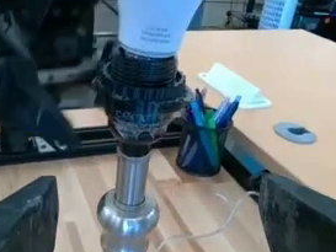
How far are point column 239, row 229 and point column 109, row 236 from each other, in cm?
Approx. 39.9 cm
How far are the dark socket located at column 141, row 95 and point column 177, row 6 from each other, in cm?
Approx. 4.4 cm
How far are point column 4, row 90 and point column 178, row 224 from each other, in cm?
Approx. 38.7 cm
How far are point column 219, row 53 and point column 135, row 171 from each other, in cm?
Approx. 96.2 cm
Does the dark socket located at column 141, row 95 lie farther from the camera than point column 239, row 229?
No
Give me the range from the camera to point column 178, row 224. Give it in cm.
Approx. 60.3 cm
